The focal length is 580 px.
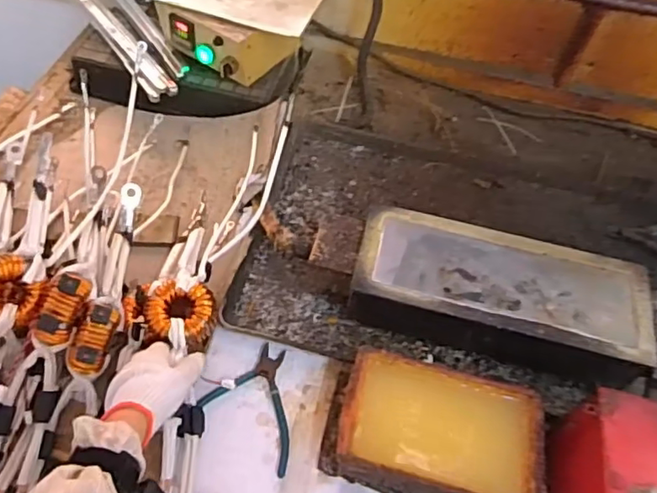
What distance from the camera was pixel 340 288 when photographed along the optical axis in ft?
2.39

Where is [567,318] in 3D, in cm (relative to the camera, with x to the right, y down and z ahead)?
(27.1, 8.3, 68.5)

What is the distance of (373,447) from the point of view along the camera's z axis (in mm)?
588

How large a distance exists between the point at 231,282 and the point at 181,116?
0.34 meters

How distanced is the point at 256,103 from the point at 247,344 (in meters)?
0.42

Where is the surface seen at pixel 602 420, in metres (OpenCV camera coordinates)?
(0.262, 0.168, 0.575)

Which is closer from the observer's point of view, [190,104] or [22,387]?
[22,387]

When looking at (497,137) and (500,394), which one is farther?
(497,137)

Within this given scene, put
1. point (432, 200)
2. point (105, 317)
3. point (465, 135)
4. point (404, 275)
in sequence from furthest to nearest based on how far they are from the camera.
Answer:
point (465, 135), point (432, 200), point (404, 275), point (105, 317)

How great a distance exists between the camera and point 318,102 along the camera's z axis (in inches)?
40.42

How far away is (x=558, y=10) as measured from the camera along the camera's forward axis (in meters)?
0.97

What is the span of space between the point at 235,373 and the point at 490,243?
352 millimetres

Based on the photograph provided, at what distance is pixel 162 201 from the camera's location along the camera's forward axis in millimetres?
857

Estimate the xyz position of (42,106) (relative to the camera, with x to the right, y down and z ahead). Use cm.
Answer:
(-49.6, -24.1, 97.2)

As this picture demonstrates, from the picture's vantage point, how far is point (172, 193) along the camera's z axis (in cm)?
88.5

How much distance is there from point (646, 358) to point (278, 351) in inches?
16.18

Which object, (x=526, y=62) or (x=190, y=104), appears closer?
(x=190, y=104)

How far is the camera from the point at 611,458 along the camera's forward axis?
21.73 inches

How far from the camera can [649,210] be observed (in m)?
0.91

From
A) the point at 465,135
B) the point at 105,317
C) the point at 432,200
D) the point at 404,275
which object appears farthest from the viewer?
the point at 465,135

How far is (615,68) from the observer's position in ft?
3.39

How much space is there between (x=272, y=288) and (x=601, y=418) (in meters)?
0.40

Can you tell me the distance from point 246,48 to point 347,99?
0.722 feet
